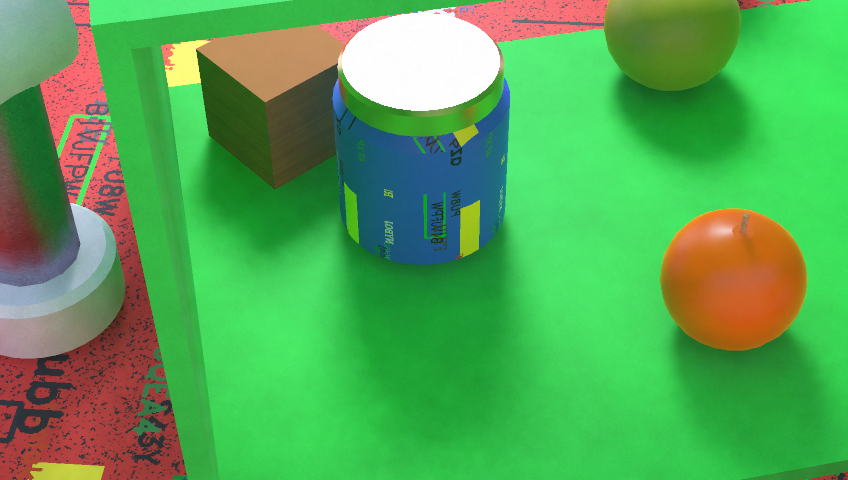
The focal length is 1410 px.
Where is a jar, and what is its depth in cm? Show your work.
Location: (421, 138)
Endpoints: (335, 139), (507, 139)
Size in pixels = 507 − 335 = 172 px
Real size ≈ 7.8 cm
Distance = focal length × real size ÷ size in pixels = 1410 × 7.8 ÷ 172 = 63.9 cm
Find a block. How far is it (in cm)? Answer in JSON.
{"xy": [272, 99], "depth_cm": 67.3}
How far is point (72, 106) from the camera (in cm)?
77.3
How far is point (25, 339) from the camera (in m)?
0.631
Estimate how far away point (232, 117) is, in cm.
70.8
